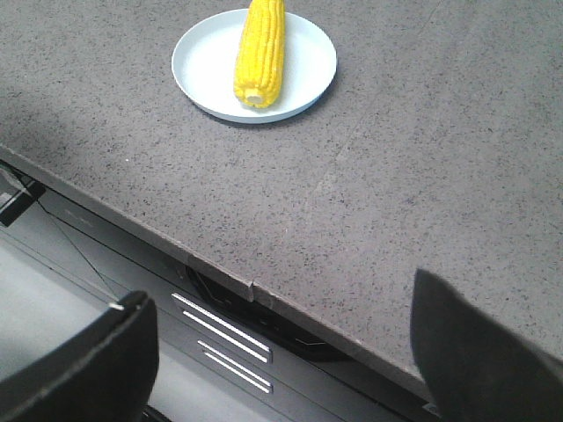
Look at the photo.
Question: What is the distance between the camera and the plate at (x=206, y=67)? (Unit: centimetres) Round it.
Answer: 50 centimetres from the camera.

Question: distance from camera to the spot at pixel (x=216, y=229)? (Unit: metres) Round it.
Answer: I'd say 0.39 metres.

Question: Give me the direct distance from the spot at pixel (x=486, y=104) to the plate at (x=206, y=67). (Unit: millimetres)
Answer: Just about 316 millimetres.

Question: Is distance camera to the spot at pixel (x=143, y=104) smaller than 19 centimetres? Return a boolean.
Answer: false

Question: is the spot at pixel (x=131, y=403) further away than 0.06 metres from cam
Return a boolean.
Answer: true

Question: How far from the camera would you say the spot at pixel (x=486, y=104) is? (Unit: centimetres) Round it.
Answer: 48 centimetres from the camera.

